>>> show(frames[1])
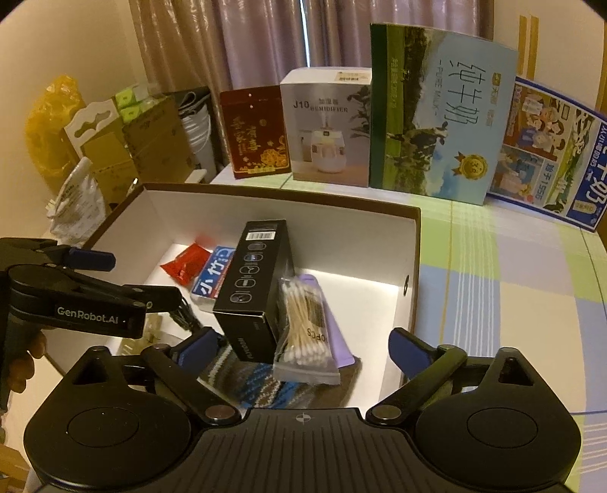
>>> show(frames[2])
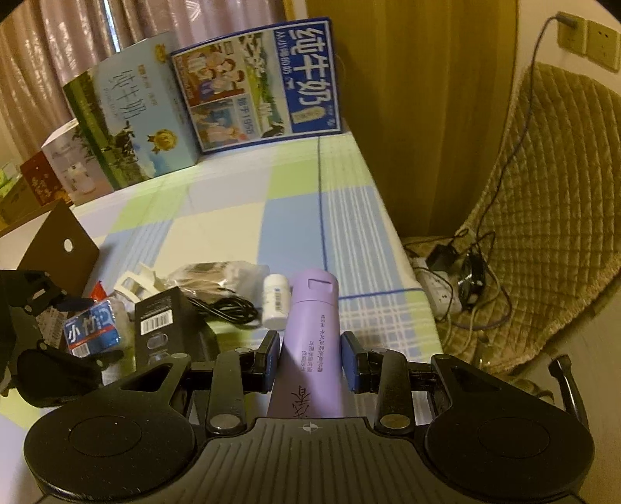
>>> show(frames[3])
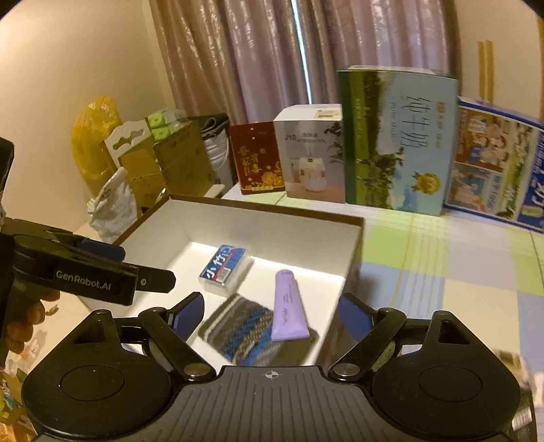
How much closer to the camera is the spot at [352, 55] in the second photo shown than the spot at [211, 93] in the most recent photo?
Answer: 104.0 centimetres
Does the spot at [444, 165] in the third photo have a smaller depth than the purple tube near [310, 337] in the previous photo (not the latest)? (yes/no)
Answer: no
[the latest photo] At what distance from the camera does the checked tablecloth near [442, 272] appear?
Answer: around 33.9 centimetres
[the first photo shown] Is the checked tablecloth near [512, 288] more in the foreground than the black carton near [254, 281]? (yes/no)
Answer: no
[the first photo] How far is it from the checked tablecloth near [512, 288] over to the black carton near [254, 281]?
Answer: around 32.7 centimetres
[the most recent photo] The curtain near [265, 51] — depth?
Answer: around 117.2 centimetres
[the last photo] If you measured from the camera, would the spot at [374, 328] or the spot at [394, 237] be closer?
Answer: the spot at [374, 328]
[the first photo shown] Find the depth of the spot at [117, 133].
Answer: around 77.8 centimetres
